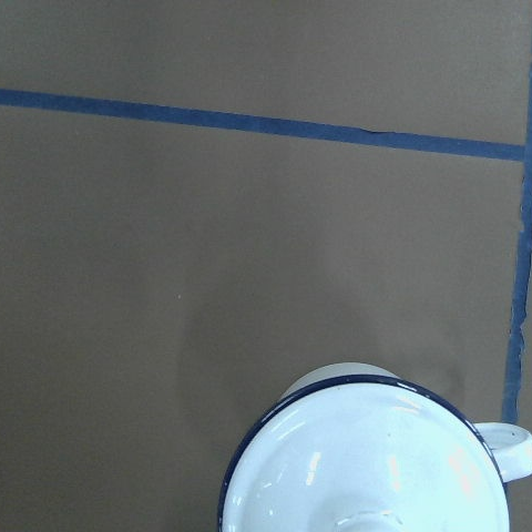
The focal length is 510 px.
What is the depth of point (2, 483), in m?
0.295
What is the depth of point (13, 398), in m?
0.298
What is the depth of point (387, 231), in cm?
30.4
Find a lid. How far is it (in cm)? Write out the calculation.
Position in the image: (362, 453)
Edges: (236, 453), (490, 453)
Apparent size = 490 − 236 = 254 px
Actual size ≈ 9.1 cm
Distance = focal length × actual size ÷ apparent size = 510 × 9.1 ÷ 254 = 18.3 cm
